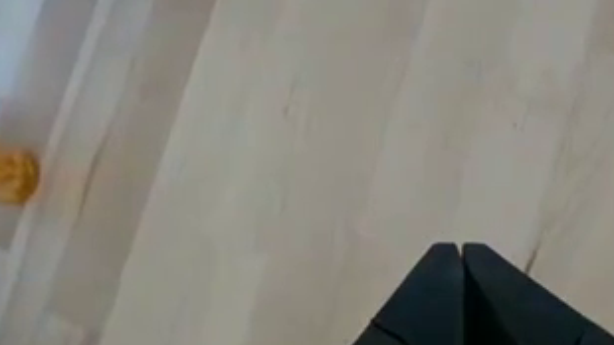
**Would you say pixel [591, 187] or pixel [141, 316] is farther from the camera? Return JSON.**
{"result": "pixel [141, 316]"}

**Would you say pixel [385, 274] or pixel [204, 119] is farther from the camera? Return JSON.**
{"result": "pixel [204, 119]"}

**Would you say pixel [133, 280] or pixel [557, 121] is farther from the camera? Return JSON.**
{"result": "pixel [133, 280]"}

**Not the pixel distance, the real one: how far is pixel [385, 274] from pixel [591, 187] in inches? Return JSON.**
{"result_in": 4.8}

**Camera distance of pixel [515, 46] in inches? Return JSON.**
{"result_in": 13.5}

